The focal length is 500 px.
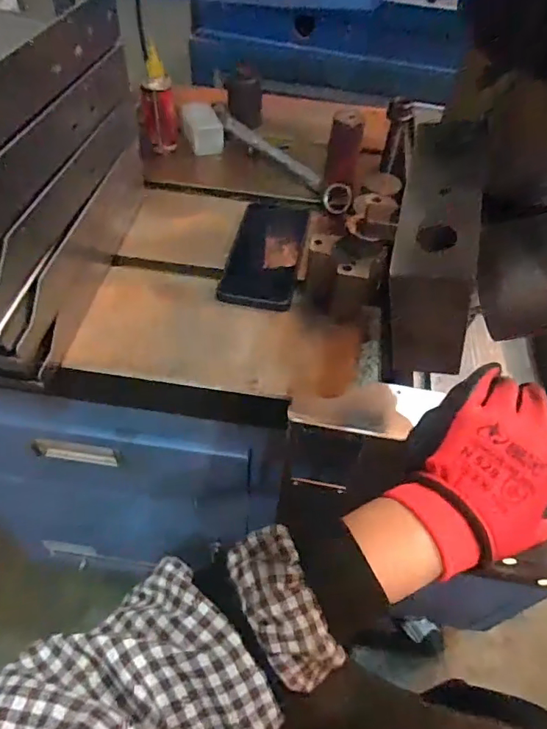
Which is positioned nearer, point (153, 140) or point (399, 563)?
point (399, 563)

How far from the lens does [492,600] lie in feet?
3.225

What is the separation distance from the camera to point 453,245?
14.1 cm

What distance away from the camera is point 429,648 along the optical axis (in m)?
0.986

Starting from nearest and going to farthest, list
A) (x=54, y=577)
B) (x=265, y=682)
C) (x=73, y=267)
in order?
(x=265, y=682), (x=73, y=267), (x=54, y=577)

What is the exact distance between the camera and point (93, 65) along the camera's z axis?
0.428 m

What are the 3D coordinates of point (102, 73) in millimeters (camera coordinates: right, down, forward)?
(-153, -261, 448)

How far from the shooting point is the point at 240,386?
450 millimetres

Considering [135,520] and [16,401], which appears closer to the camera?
[16,401]

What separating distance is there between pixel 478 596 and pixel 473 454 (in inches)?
33.55

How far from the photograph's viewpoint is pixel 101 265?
519 millimetres

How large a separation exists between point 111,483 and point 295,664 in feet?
2.314

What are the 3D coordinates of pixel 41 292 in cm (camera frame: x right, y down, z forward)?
(-19.0, -5.9, 41.0)

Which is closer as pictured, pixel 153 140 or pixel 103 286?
pixel 103 286

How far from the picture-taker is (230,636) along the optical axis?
0.797 feet

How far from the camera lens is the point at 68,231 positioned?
0.444 metres

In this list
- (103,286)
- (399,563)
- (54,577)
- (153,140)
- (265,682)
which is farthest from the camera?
(54,577)

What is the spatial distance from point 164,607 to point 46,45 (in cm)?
38.8

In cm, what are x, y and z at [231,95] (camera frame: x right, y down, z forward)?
(-6.0, -39.2, 72.7)

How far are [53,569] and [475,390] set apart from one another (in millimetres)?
854

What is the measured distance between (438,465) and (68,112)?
0.392 m

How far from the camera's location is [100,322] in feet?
1.607

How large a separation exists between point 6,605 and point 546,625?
3.613ft
